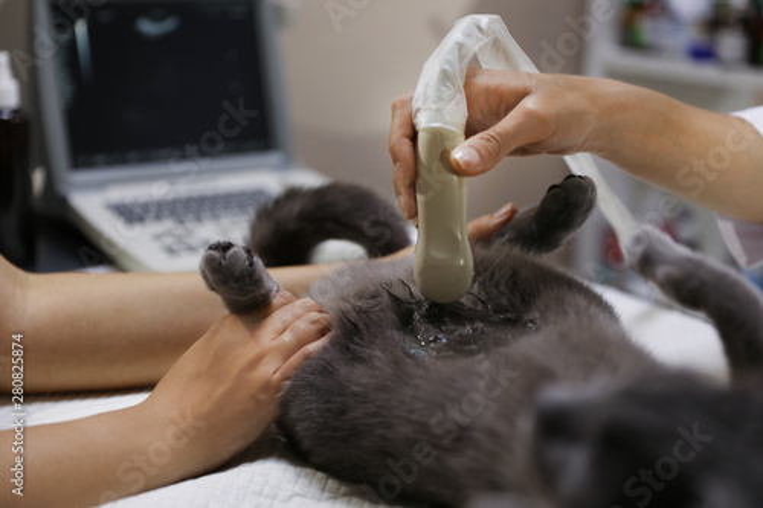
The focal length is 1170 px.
[request] Could you tell me how long the ultrasound probe is in the real world in millimeters?
[reply] Approx. 165 mm
[request] What distance is the ultrasound probe from the camera at in millimeters?
[reply] Approx. 660 mm
